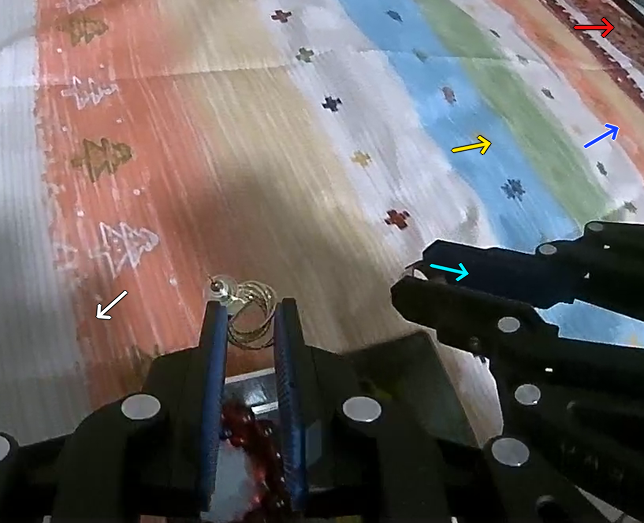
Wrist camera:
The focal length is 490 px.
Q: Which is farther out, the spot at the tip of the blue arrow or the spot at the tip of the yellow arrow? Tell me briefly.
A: The spot at the tip of the blue arrow.
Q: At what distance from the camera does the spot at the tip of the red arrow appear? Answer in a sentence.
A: The spot at the tip of the red arrow sits about 818 millimetres away.
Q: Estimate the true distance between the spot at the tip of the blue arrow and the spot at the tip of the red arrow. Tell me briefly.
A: ~441 millimetres
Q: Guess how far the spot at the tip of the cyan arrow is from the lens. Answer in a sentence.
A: It's about 178 millimetres away.
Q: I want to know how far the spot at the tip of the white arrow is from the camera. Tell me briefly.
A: 243 millimetres.
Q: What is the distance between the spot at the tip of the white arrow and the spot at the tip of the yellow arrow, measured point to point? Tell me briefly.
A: Looks like 369 millimetres.
